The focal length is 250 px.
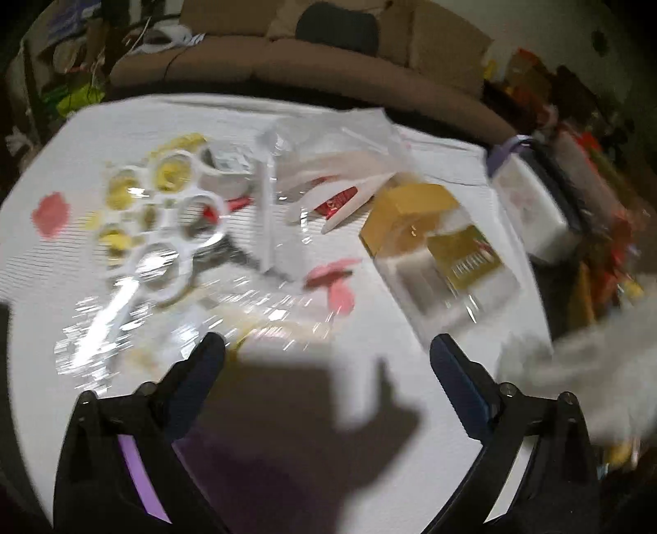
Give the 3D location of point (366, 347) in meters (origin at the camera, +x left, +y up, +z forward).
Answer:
(-0.029, -0.059, 0.174)

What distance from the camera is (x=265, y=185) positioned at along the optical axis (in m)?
0.20

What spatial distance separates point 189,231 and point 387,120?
0.23 m

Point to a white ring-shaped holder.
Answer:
(164, 214)

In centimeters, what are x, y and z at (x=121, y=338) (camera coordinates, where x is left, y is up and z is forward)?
(14.6, -5.2, 13.1)

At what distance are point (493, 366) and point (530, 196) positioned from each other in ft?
0.81

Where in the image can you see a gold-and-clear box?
(439,242)

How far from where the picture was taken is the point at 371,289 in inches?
7.92

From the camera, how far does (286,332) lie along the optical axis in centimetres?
16.7

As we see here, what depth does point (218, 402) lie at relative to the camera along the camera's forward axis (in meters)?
0.13

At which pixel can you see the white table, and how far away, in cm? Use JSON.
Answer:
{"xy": [288, 431], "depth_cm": 13.2}

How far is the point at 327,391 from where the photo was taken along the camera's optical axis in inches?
5.95

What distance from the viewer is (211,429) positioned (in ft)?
0.39

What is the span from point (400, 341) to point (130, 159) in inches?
13.63

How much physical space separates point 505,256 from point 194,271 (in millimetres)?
348

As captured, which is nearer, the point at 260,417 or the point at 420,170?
the point at 260,417

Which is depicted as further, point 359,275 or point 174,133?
point 174,133

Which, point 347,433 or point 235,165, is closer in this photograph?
point 347,433

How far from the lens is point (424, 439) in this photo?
0.467 feet

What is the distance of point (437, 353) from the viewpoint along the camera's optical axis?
0.10 m
